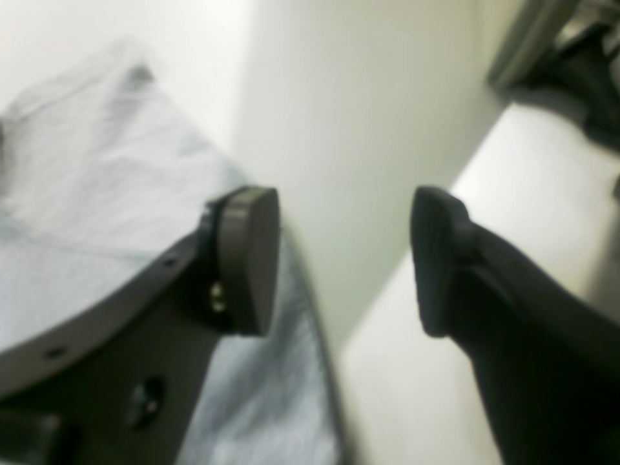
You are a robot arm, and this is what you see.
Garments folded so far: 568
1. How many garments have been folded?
568 garments have been folded so far.
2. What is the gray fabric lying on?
The gray fabric is lying on a pale, whitish surface.
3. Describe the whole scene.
Two black gripper fingers reach in from the lower corners over a pale surface. A gray cloth, which looks like a garment, lies on the left, and a dark object is at the upper right. The image is quite blurry.
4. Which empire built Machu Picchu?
The Inca Empire
5. Depth to the spot at pixel <28, 266>, please. I need it in cm.
24.1
6. From this vantage point, how far off is the shirt at pixel <58, 225> in cm?
24.6
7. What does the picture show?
A blurry close-up shows a gray piece of fabric on a pale surface, with two dark gripper fingers in front.
